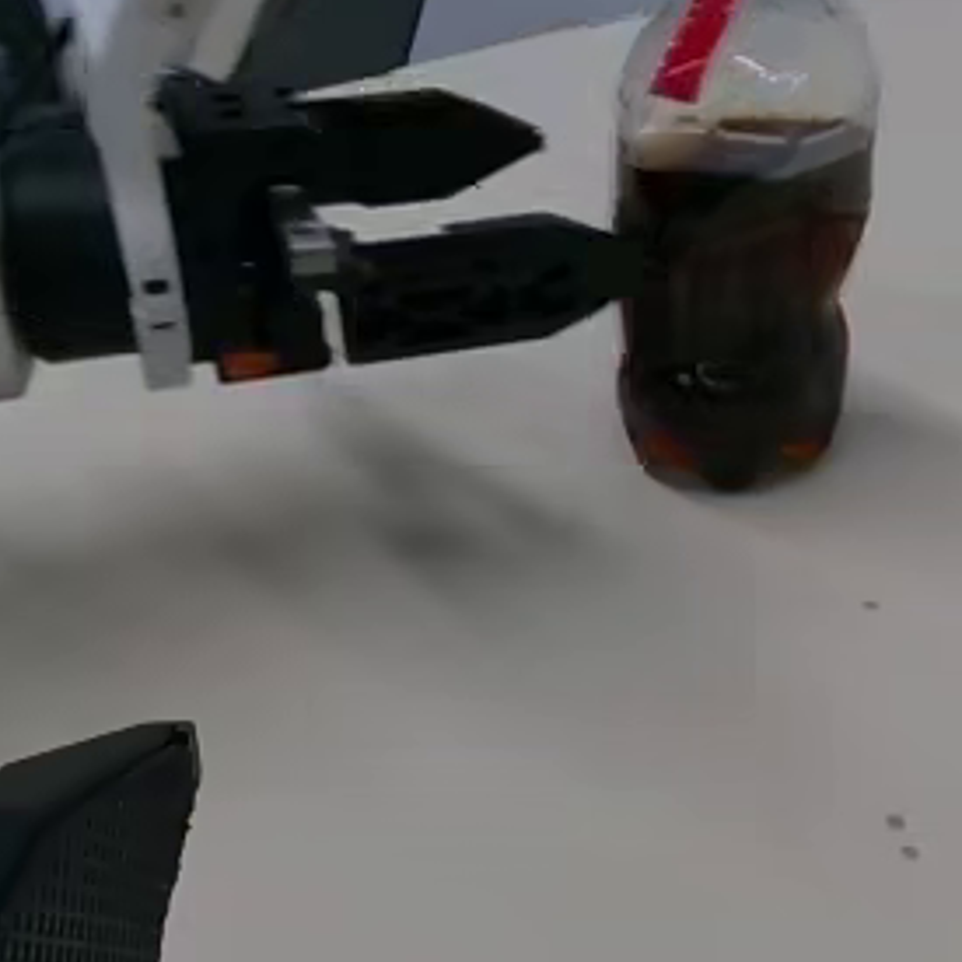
Is the dark drink too wide relative to a 8 cm gripper opening? Answer yes or no.
no
In which horizontal direction must the bottle be translated to be centred in the frame?
left
So if the dark drink at pixel (746, 211) were to go to where the bottle at pixel (753, 89) is, what's that move in the camera's left/right, up/down and forward/back? [cm] Use signs: + is right and down and forward.
0.0, -2.5, -0.9
